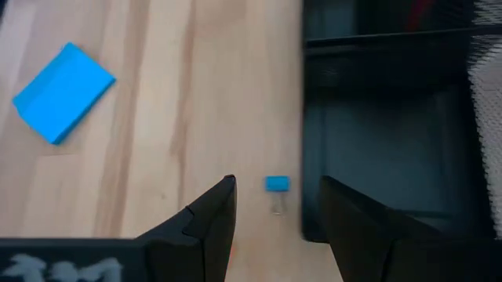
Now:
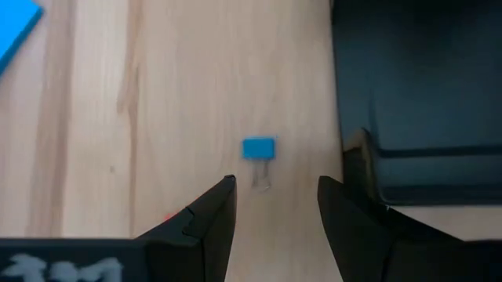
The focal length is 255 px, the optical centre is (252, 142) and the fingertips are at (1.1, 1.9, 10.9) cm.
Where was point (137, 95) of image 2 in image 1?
[185, 142]
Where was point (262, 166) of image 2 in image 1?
[279, 197]
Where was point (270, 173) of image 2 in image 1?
[284, 203]
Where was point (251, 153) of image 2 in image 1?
[272, 186]
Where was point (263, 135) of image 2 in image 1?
[278, 175]
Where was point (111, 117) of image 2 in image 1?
[164, 157]
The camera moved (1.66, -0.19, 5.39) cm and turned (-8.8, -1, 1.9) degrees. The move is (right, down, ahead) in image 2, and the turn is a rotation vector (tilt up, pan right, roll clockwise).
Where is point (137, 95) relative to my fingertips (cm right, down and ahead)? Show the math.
Match in image 1: (185, 142)
Lens distortion: small
Corrected for the turn = (185, 142) rotated by (8.8, 1, -1.9) degrees = (188, 105)
Disparity in x = 188 - 137 = 51 px
Pixels from centre = 188 - 252 = -64 px
Depth = (focal length * move right - pixels from centre * move ahead) / disparity = (255 * 1.66 - (-64) * 5.39) / 51 = (423.3 - (-344.96)) / 51 = 768.26 / 51 = 15.1 cm
Right of the camera = (x - centre x) * depth / focal length = (137 - 252) * 15.1 / 255 = -6.8 cm
Down from the camera = (y - centre y) * depth / focal length = (95 - 142) * 15.1 / 255 = -2.8 cm
Offset = (right, down, depth) - fingertips = (-6.8, -2.8, 15.1) - (1.1, 1.9, 10.9) = (-7.9, -4.7, 4.2) cm
Between the fingers? no
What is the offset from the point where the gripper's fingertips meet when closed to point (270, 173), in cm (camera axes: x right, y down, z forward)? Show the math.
Match in image 1: (284, 203)
Lens distortion: small
Corrected for the turn = (284, 203) rotated by (8.8, 1, -1.9) degrees = (289, 162)
Disparity in x = 289 - 270 = 19 px
Pixels from centre = 289 - 252 = 37 px
Depth = (focal length * move right - pixels from centre * move ahead) / disparity = (255 * 1.66 - 37 * 5.39) / 19 = (423.3 - 199.43) / 19 = 223.87 / 19 = 11.8 cm
Right of the camera = (x - centre x) * depth / focal length = (270 - 252) * 11.8 / 255 = 0.8 cm
Down from the camera = (y - centre y) * depth / focal length = (173 - 142) * 11.8 / 255 = 1.4 cm
Offset = (right, down, depth) - fingertips = (0.8, 1.4, 11.8) - (1.1, 1.9, 10.9) = (-0.3, -0.5, 0.9) cm
Between the fingers? maybe
